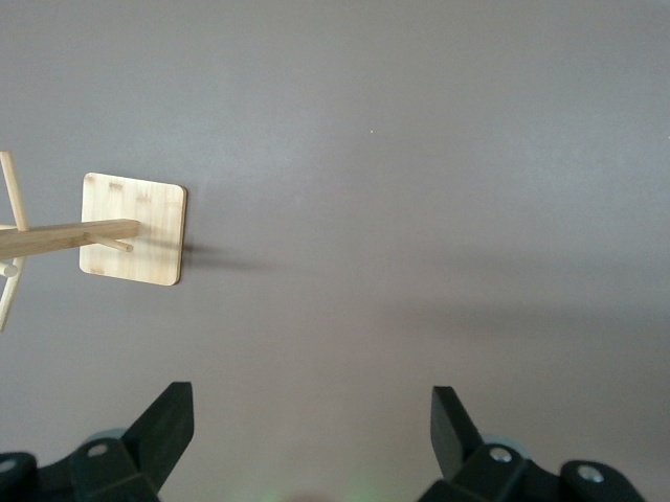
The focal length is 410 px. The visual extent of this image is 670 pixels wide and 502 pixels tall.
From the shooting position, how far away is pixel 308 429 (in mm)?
669

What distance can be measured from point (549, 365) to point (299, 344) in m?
0.40

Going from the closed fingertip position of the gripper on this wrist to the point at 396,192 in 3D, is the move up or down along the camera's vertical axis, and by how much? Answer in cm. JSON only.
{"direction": "up", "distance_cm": 15.6}

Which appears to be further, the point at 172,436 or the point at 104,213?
the point at 104,213

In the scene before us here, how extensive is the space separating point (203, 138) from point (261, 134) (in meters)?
0.09

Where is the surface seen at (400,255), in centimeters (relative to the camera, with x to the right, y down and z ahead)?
(9.5, 0.0, 62.4)

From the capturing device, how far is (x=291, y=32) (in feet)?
1.93

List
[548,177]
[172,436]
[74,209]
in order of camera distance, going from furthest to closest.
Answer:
[74,209] > [548,177] > [172,436]

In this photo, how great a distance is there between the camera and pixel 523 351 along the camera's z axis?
24.92 inches

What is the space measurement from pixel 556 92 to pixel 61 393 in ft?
3.02

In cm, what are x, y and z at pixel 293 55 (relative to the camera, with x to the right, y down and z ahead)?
(-6.5, -29.3, 59.2)

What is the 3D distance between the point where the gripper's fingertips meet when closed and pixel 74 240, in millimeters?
442

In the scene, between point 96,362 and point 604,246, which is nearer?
point 604,246

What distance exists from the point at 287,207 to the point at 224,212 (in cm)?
9.9

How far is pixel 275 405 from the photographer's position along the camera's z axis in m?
0.67

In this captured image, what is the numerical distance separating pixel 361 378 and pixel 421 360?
0.10 m

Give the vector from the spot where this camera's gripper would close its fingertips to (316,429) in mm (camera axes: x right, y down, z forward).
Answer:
(-25, 225, 503)

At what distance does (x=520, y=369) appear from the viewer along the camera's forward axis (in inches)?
25.08

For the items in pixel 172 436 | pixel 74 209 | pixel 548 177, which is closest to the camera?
pixel 172 436

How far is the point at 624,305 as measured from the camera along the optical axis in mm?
616

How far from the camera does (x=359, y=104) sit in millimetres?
597

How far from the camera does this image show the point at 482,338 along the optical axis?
0.63m

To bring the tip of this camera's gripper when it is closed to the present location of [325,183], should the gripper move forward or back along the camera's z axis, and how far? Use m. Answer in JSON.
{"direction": "forward", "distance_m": 0.450}

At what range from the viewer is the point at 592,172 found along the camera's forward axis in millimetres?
593

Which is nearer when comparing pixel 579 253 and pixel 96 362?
pixel 579 253

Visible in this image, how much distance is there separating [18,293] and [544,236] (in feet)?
2.77

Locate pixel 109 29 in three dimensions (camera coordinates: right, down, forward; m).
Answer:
(-0.341, -0.337, 0.600)
